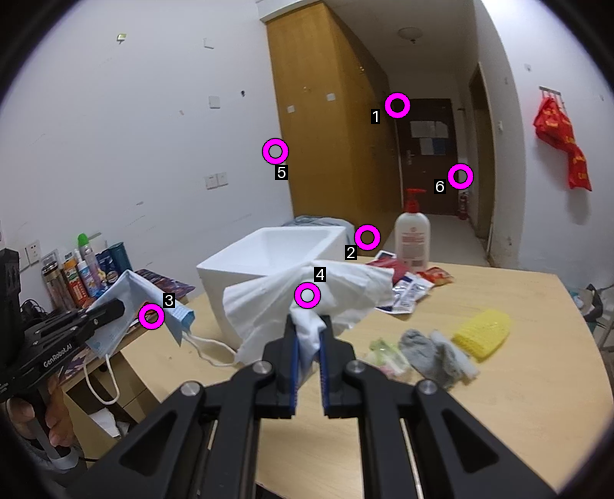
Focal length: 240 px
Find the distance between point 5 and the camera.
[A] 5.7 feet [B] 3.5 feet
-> A
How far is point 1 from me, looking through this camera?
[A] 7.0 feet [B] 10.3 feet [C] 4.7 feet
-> B
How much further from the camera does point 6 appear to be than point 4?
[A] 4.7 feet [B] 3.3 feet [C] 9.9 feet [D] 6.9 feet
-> C
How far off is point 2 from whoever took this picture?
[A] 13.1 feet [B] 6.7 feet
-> B
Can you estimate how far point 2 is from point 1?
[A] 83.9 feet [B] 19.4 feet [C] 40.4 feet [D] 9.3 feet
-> D
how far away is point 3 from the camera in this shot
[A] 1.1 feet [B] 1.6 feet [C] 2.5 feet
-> B
